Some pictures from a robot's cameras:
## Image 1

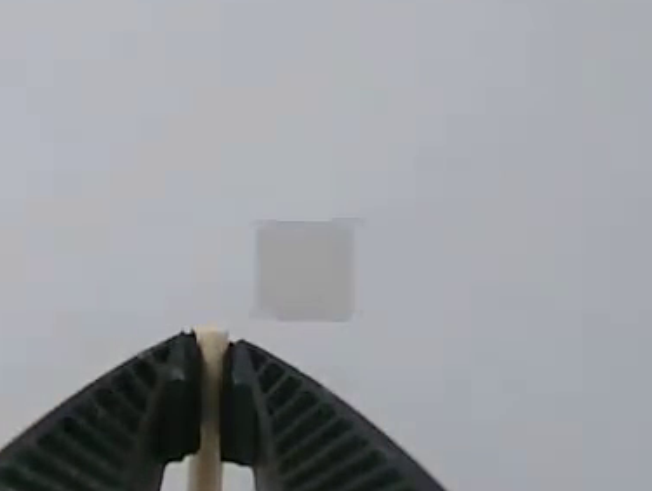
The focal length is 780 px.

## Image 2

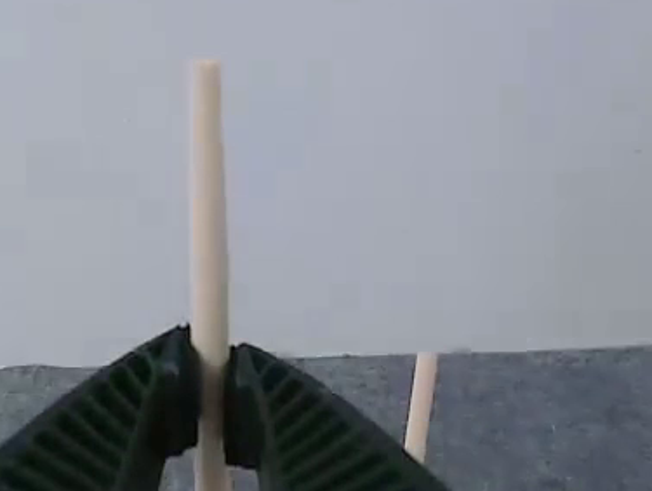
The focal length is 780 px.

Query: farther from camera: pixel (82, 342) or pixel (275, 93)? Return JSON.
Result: {"answer": "pixel (82, 342)"}
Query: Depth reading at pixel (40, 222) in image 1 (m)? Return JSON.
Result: {"answer_m": 0.454}
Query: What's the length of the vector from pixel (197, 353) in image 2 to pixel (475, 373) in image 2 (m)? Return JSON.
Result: {"answer_m": 0.386}
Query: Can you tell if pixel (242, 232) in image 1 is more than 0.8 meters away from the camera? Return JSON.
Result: {"answer": false}
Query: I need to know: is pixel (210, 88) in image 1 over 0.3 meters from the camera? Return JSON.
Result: {"answer": true}
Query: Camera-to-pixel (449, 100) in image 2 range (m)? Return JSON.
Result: {"answer_m": 0.408}
